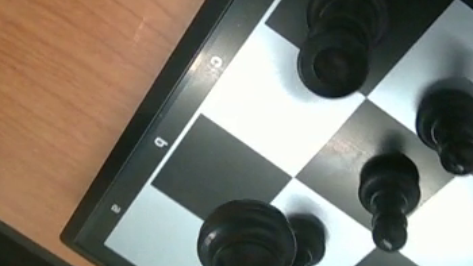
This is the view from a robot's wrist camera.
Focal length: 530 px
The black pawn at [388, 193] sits 13.2 centimeters from the camera.
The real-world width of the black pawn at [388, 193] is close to 1.4 centimeters.
